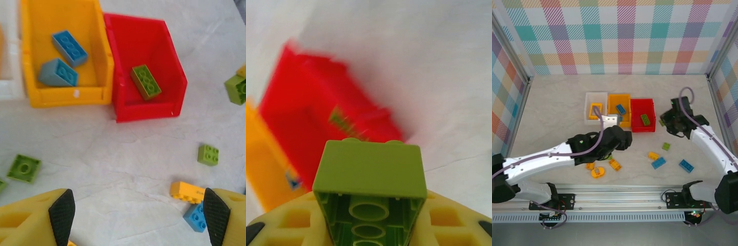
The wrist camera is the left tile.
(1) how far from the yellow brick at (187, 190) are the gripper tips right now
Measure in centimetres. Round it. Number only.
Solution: 25
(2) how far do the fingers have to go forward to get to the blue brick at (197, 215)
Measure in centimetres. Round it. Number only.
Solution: 15
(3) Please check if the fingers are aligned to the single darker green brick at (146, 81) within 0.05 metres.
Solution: Yep.
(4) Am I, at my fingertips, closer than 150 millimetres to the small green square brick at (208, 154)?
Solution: Nope.
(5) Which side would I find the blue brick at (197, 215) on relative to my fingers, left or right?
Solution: right
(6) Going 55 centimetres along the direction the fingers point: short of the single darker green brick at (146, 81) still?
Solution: Nope.
